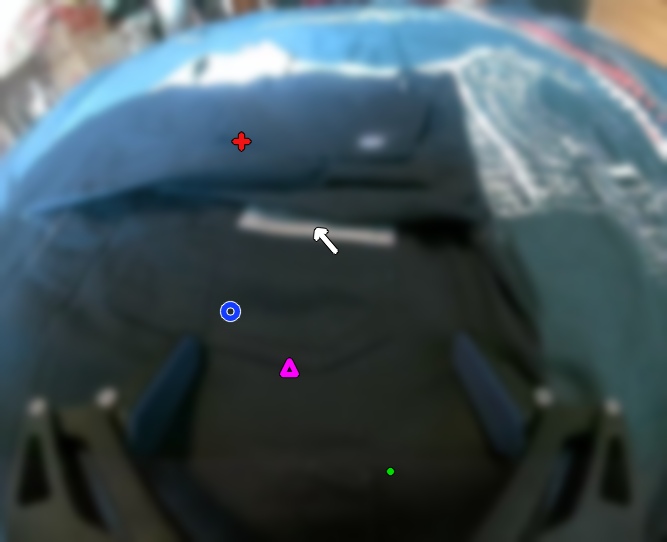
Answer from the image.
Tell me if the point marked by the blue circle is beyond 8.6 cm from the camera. yes
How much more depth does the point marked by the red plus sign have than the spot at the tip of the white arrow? 4.4 cm
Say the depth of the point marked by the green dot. 7.6 cm
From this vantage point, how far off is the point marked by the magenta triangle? 9.9 cm
